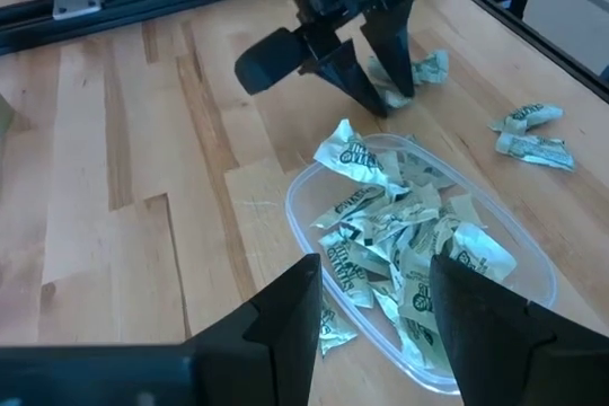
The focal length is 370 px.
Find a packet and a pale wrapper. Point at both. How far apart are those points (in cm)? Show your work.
Packet: pixel (529, 116), depth ≈ 28.8 cm
Pale wrapper: pixel (537, 150), depth ≈ 26.7 cm
Offset in the image plane ≈ 3.0 cm
Depth offset = 28.8 - 26.7 = 2.1 cm
Distance = √(offset in the image plane² + depth offset²) = √(3.0² + 2.1²) = 3.7 cm
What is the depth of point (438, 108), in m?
0.313
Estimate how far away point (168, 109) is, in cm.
33.3
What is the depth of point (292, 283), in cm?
8.4
